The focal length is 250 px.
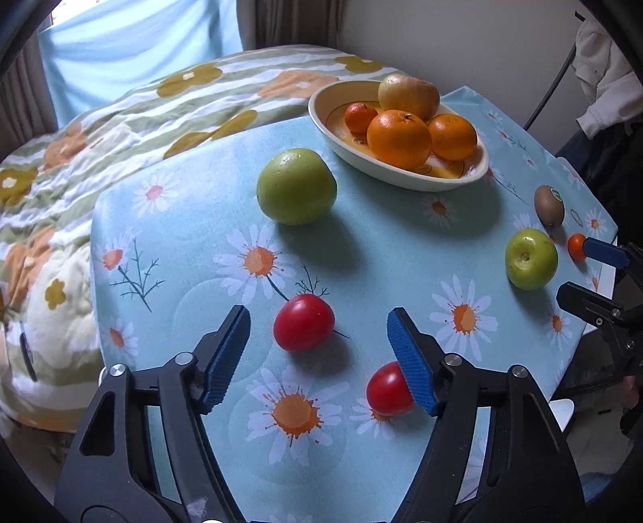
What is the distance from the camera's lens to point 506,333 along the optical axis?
0.489 ft

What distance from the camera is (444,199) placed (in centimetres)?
21.4

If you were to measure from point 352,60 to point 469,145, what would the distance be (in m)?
0.972

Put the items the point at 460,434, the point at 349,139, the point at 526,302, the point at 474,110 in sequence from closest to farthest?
1. the point at 460,434
2. the point at 526,302
3. the point at 349,139
4. the point at 474,110

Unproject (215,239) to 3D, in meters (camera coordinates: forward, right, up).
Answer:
(0.174, -0.078, 0.005)

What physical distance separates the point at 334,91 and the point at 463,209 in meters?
0.198

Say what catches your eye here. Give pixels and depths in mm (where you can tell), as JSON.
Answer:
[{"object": "red tomato", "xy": [304, 322], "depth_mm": 127}, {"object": "green apple", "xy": [296, 186], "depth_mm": 148}, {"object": "cream oval bowl", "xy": [478, 171], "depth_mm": 191}, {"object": "flowered quilt", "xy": [101, 133]}]

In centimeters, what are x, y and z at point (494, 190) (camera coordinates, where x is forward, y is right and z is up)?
(23.5, 20.6, 6.5)

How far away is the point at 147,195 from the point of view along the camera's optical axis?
0.191 m

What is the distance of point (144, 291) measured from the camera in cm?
14.6

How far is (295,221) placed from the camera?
16.4cm

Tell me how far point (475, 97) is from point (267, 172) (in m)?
0.523

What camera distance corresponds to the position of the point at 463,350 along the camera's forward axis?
0.468ft

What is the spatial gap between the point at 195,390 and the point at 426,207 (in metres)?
0.214

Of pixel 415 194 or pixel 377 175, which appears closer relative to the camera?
pixel 377 175

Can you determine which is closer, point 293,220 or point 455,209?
point 293,220

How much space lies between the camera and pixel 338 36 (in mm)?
1078

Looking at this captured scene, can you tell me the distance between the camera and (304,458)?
0.104 metres
